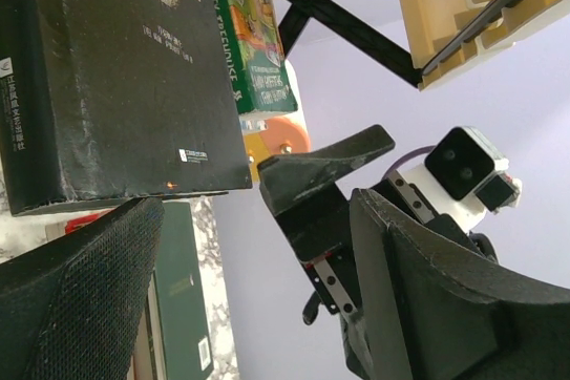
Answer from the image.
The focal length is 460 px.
Question: What direction, left or right, puts the gripper in line with the dark-spined book at (117, 117)? Use a full sentence.
Answer: In this image, the dark-spined book at (117, 117) sits on the gripper's left.

Question: If the gripper moves 6.7 centimetres in the direction it points, is it still short of the dark green book at (178, 279), or not? Answer yes or no.
Answer: Yes

Question: How far from the camera would you say the dark-spined book at (117, 117) is? Use a full sentence.
Answer: The picture puts the dark-spined book at (117, 117) at a depth of 12.7 centimetres.

Question: Give me the side offset to the dark green book at (178, 279), measured from the fingertips. Use a full sentence.
Answer: The left/right gap between the gripper fingers and the dark green book at (178, 279) measures 10.5 centimetres to the left.

